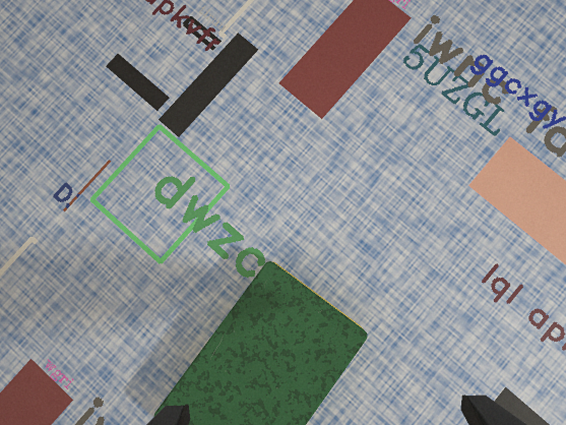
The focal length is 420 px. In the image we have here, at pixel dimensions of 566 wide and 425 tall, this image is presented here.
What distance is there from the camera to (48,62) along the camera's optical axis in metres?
0.290

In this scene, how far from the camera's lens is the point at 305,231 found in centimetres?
26.7

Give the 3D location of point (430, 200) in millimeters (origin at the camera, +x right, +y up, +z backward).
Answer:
(93, 7, -265)

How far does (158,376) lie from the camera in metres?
0.260

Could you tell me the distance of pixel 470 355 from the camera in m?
0.252

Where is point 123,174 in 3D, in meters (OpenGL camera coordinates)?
(-0.103, 0.025, -0.277)

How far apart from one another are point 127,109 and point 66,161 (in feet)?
0.171

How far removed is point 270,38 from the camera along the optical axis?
284mm

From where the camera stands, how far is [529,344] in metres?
0.251

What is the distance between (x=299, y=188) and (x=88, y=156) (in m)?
0.139

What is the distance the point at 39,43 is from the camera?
0.292 metres

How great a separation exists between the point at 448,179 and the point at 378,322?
100mm

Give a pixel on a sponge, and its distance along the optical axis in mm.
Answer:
(264,371), 232 mm

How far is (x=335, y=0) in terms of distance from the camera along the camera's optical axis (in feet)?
0.934

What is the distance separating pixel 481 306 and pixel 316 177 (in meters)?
0.129
